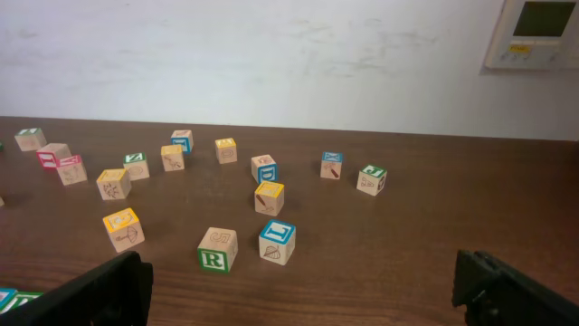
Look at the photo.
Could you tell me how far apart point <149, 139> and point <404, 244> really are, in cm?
48.2 centimeters

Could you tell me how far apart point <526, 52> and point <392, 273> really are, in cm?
49.3 centimeters

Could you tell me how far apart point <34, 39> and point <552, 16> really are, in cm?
94.1 centimeters

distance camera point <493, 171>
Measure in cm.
49.1 centimeters

